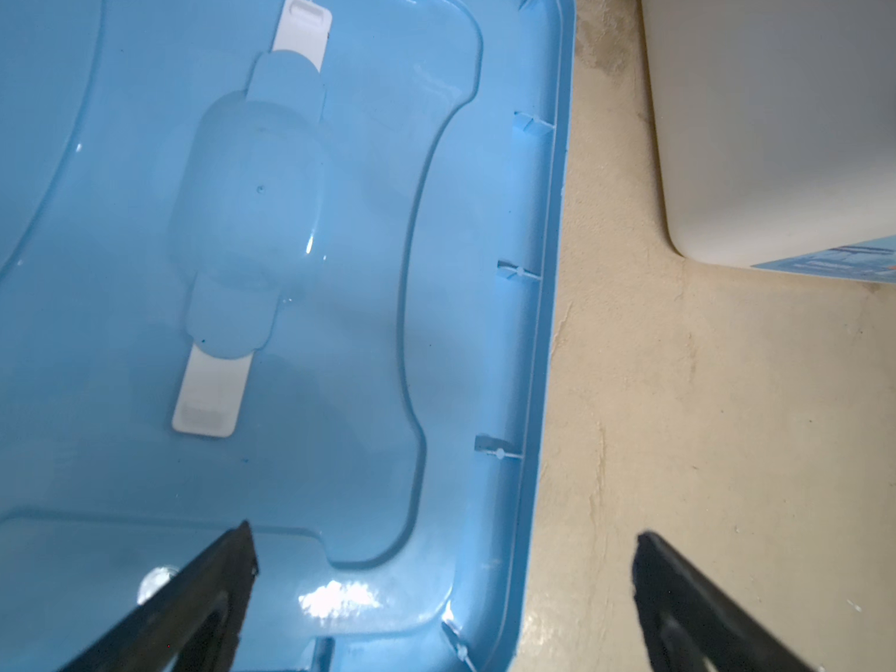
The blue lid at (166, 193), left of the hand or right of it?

left

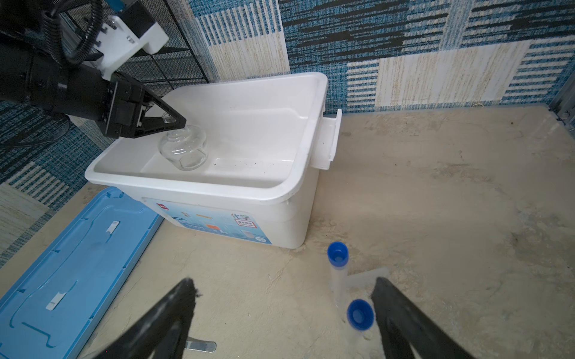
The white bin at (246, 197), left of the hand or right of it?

left

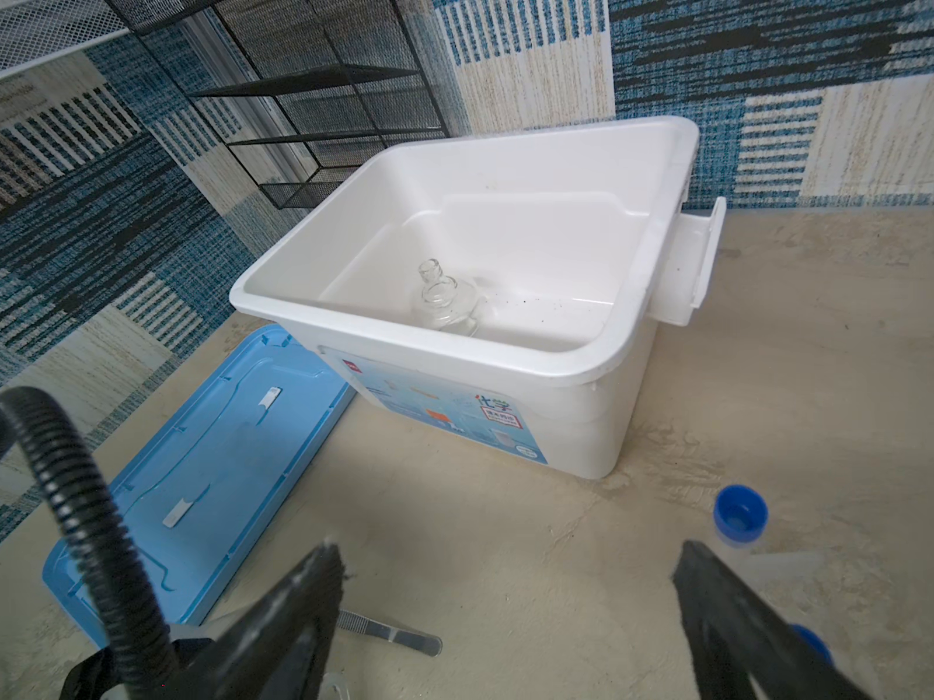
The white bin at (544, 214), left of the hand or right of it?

right

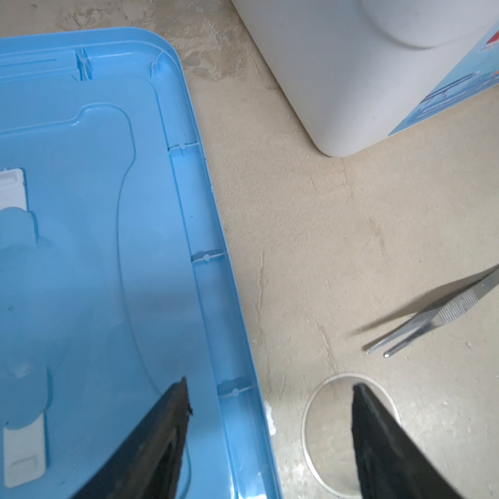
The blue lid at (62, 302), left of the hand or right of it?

left

